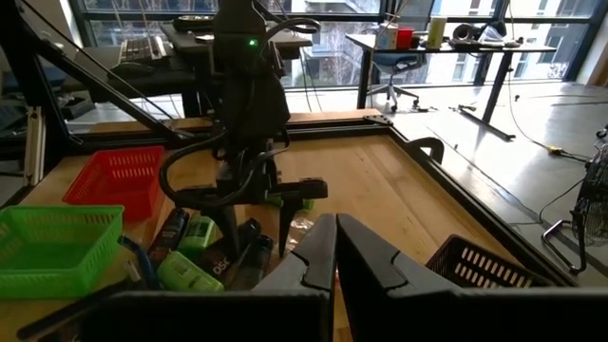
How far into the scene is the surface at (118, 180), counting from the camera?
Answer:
0.55 m.
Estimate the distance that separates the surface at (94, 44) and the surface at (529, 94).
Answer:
5.11 m.
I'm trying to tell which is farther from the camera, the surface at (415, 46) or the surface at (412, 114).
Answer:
The surface at (412, 114).
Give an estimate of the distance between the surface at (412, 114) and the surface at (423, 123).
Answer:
0.26 m.
